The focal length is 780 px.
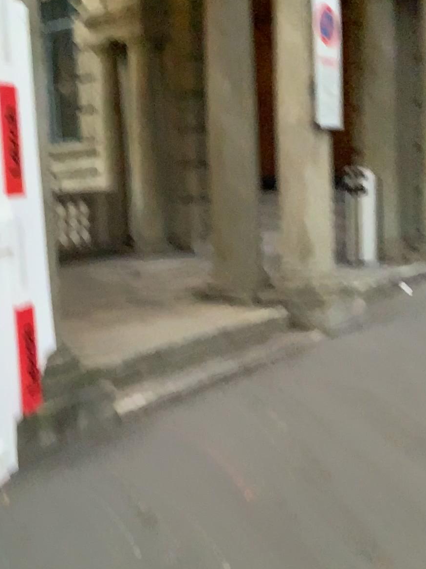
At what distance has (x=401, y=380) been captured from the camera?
4.92 meters

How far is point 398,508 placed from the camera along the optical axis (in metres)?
3.15

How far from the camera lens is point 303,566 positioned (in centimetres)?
271

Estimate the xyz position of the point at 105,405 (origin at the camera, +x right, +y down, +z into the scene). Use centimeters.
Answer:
(-56, 63, 407)

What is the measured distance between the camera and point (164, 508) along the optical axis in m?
3.17

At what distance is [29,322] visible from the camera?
3.48 m

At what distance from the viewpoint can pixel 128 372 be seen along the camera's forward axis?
15.2ft

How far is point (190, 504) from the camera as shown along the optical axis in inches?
126

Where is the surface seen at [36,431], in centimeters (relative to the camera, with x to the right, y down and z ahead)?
(-83, 69, 368)

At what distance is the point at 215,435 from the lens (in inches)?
159

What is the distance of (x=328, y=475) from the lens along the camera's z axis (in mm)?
3501
